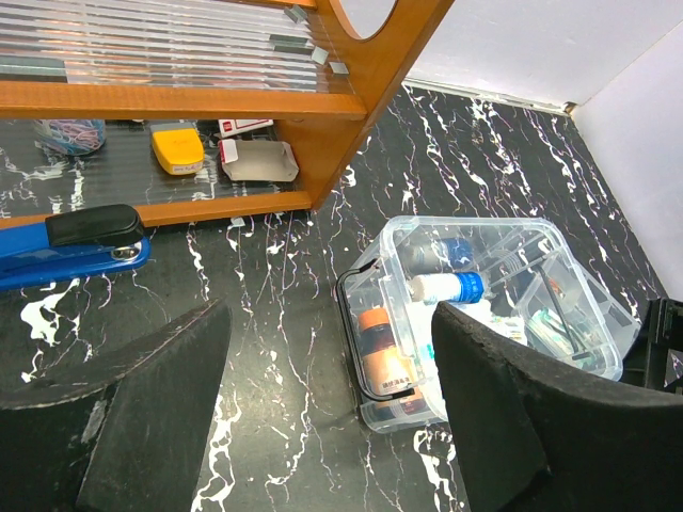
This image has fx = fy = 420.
Q: Distance the end effector must still advance to draw level with the medicine kit @ x=510, y=272?
A: It's 20.7 cm.
Q: How far does the medicine kit @ x=510, y=272 sit to either side of the jaws?
A: 19.7 cm to the right to line up with the medicine kit @ x=510, y=272.
